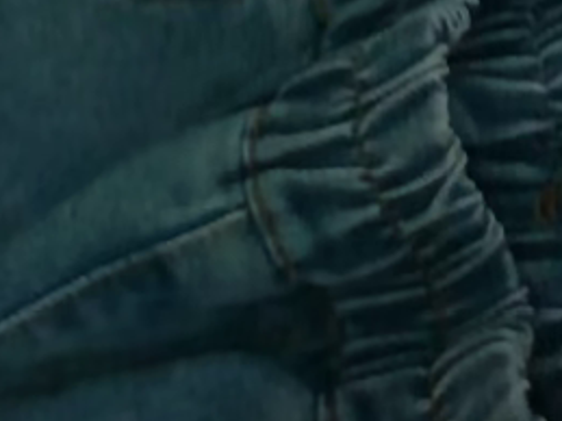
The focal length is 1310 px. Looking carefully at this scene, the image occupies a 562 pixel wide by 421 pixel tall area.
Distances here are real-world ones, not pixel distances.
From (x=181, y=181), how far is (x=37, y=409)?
71 mm

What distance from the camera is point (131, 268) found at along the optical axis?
0.279 metres

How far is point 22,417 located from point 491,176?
12.5 centimetres

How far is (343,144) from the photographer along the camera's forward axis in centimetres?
25.7

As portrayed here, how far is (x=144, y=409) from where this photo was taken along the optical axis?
0.953 feet

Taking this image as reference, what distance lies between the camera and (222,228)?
269mm

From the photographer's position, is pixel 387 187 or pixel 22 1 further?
pixel 22 1

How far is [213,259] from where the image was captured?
0.890 ft

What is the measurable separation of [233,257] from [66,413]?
0.206 ft

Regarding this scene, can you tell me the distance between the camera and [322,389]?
0.266 m

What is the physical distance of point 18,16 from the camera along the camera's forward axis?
35.7 centimetres

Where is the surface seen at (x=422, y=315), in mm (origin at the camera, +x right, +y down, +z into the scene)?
(27, 20, 255)

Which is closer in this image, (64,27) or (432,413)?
(432,413)

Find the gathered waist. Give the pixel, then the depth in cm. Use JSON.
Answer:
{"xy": [458, 207], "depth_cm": 25.0}

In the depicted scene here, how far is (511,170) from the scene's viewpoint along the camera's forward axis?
0.855ft

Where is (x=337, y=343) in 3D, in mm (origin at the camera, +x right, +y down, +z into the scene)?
(11, 27, 266)
